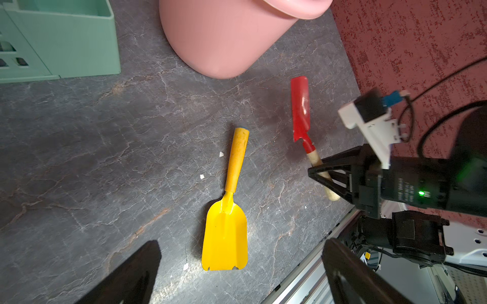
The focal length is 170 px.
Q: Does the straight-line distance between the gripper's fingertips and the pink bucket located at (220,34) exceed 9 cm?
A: yes
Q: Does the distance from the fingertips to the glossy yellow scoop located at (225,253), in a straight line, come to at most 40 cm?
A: yes
